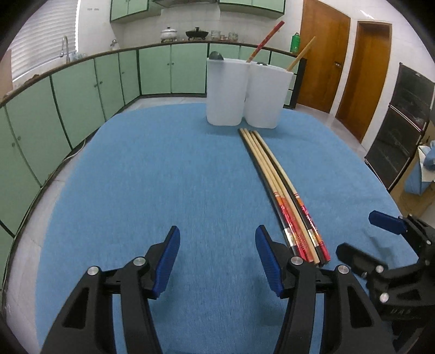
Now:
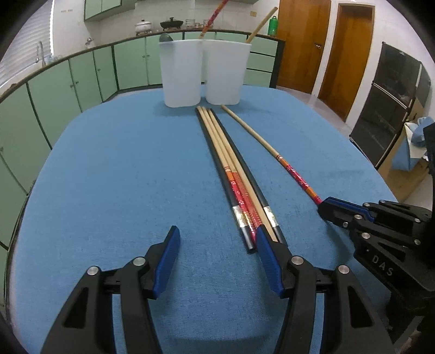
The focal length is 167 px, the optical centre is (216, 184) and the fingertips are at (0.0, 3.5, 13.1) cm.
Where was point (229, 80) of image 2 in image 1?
[270, 105]
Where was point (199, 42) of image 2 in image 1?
[248, 66]
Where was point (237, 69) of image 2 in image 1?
[278, 95]
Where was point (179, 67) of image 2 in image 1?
[225, 87]
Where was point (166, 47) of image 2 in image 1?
[215, 66]
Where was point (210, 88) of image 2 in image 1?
[252, 110]
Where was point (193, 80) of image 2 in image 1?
[237, 102]
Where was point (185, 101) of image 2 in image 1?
[228, 121]
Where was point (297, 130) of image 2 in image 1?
[327, 158]
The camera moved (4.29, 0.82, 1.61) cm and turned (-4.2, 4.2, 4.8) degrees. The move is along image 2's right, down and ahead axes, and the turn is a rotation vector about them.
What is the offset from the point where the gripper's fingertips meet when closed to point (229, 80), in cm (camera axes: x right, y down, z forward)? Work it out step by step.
Same point in image 1: (270, 105)
Lens distortion: too large to triangulate
Estimated depth ≈ 23.7 cm
Right of the camera ≈ 2.0 cm
Down from the camera ≈ -17.3 cm
Offset = (right, down, depth) - fingertips = (2.0, -17.3, 23.7) - (0.0, 3.5, 13.1) = (2.0, -20.8, 10.6) cm
Is that point where the fingertips would close? no
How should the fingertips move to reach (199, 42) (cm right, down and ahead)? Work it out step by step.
Same point in image 1: (248, 66)
Lens distortion: too large to triangulate
Estimated depth ≈ 17.6 cm
Right of the camera ≈ -2.5 cm
Down from the camera ≈ -20.6 cm
Offset = (right, down, depth) - fingertips = (-2.5, -20.6, 17.6) - (0.0, 3.5, 13.1) = (-2.5, -24.1, 4.5) cm
Is that point where the fingertips would close? no
